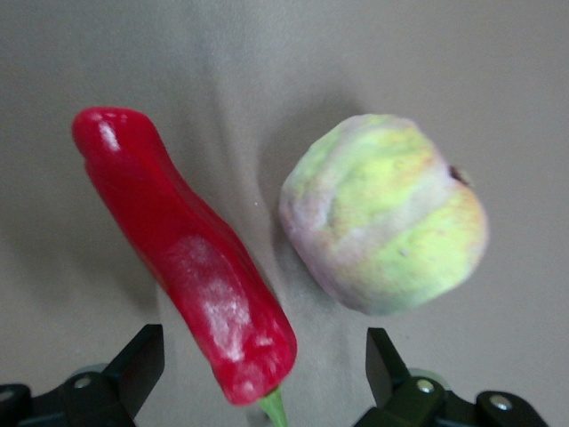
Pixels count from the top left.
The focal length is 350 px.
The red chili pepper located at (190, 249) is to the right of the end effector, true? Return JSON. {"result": false}
